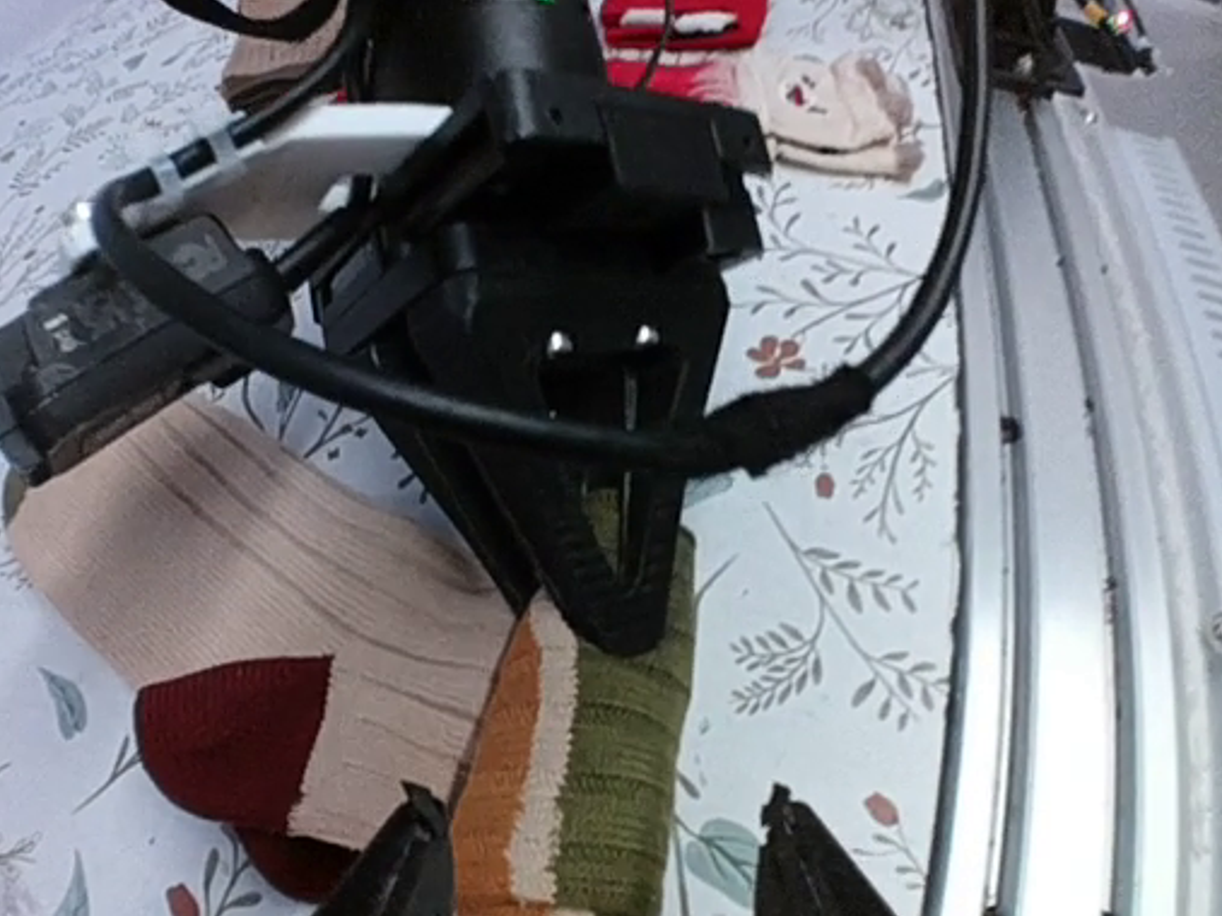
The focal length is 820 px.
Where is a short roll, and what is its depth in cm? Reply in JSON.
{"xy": [589, 782], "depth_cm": 12.9}
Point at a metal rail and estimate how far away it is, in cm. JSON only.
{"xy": [1090, 533], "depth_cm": 19.7}
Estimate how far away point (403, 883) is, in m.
0.07
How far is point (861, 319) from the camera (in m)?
0.26
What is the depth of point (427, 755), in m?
0.16
